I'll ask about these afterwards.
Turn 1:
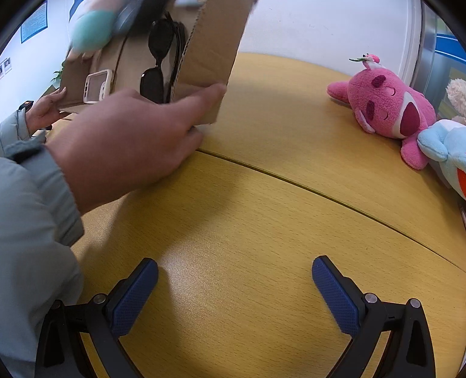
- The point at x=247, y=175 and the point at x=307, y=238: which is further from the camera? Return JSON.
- {"answer": "point at x=247, y=175"}
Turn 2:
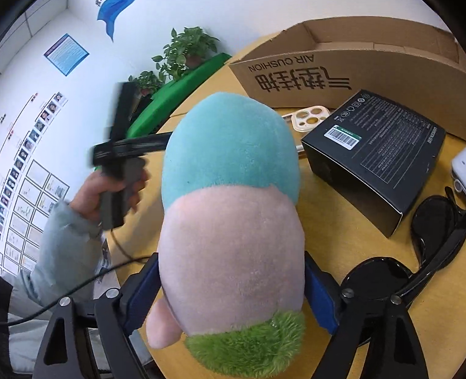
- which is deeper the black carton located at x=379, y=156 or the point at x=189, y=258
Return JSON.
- {"answer": "black carton located at x=379, y=156"}
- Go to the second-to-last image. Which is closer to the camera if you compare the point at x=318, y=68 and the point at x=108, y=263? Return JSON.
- {"answer": "point at x=108, y=263"}
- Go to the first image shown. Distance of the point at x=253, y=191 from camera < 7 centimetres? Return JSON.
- {"answer": false}
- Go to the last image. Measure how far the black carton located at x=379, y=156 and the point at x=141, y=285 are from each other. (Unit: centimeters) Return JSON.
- {"answer_cm": 16.6}
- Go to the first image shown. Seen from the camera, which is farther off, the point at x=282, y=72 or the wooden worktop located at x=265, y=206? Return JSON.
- {"answer": "point at x=282, y=72"}
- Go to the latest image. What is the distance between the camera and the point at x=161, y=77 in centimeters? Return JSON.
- {"answer_cm": 180.2}
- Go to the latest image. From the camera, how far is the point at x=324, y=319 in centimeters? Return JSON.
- {"answer_cm": 6.4}
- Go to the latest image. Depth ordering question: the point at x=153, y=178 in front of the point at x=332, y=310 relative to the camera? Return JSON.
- {"answer": false}
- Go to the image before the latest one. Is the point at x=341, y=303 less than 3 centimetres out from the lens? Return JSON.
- {"answer": false}
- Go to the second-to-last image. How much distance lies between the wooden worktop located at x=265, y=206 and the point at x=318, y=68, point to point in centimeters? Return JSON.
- {"answer_cm": 75.7}
